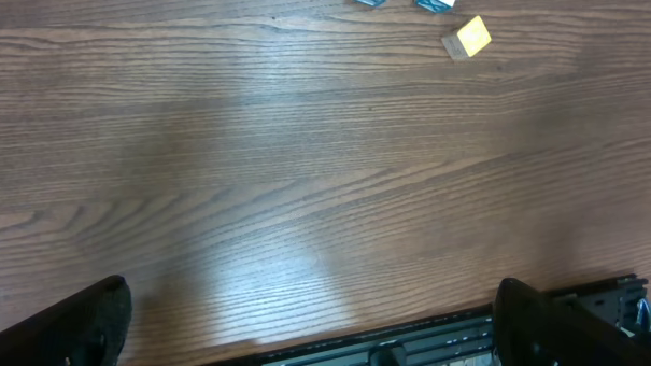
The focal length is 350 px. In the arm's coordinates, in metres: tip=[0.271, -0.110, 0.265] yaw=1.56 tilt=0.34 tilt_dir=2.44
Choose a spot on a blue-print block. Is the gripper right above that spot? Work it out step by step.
Blue-print block: at (427, 1)
Where the gripper would land: (247, 153)
Offset right in the image ~ 0.178 m
Offset up in the image ~ 0.154 m
Image right, in the arm's axes = (cos(yaw), sin(yaw)) = (cos(1.56), sin(1.56)) = (0.011, 1.000)
Image up, in the arm's axes = (-sin(yaw), cos(yaw)) = (-1.000, 0.011)
Move = offset right * image right + offset up * image up = 0.178 * (0.011, 1.000) + 0.154 * (-1.000, 0.011) = (-0.152, 0.180) m
New position = tip + move = (0.271, -0.110) + (-0.152, 0.180) = (0.119, 0.070) m
Distance to move = sqrt((-0.152)**2 + 0.180**2) = 0.236 m
Lined up (within 0.02 m)? 0.236 >= 0.02, so no
